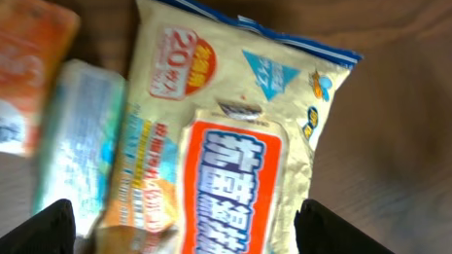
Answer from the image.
How far is it from the fingertips to the orange packet at column 4, row 33?
=> I estimate 109mm.
What's the left-right separation from the fingertips to the teal packet at column 80, row 135?
=> Maybe 49mm left.
How far past the fingertips, in the pointing direction, is the teal packet at column 80, row 135?
=> 60mm in the pointing direction.
